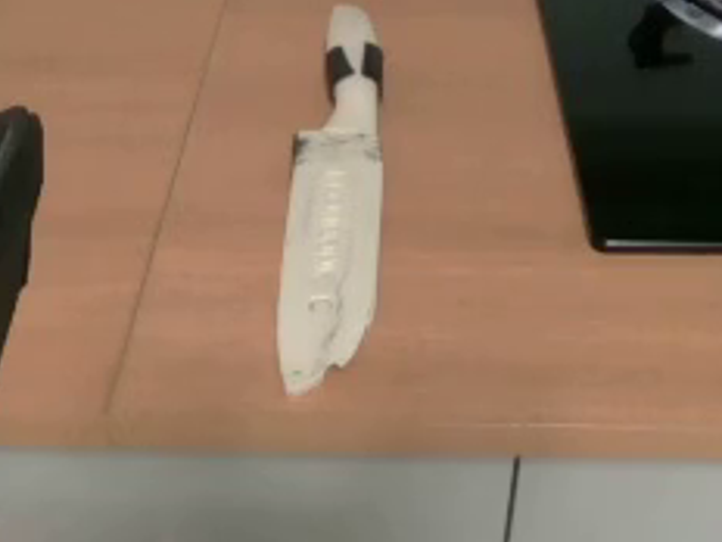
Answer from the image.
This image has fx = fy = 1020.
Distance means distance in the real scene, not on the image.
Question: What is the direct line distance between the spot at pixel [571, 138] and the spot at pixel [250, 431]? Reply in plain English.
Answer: The direct distance between the spot at pixel [571, 138] and the spot at pixel [250, 431] works out to 20.4 centimetres.

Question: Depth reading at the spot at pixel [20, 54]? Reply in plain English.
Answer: The estimated depth of the spot at pixel [20, 54] from the camera is 53.4 centimetres.

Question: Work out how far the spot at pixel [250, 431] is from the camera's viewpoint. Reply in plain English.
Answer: The distance between the lens and the spot at pixel [250, 431] is 37.5 centimetres.

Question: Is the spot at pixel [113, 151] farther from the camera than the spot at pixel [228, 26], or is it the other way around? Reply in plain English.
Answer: Of the spot at pixel [113, 151] and the spot at pixel [228, 26], the one sitting further away is the spot at pixel [228, 26].

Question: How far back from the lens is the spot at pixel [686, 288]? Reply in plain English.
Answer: In camera coordinates, the spot at pixel [686, 288] has a depth of 40.8 centimetres.

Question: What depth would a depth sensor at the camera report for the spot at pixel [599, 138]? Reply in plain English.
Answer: The spot at pixel [599, 138] lies at roughly 47.0 centimetres from the camera.

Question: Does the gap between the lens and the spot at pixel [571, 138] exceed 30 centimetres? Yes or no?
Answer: yes

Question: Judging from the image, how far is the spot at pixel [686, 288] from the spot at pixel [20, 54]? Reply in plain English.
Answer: The Euclidean distance from the spot at pixel [686, 288] to the spot at pixel [20, 54] measures 35.7 centimetres.

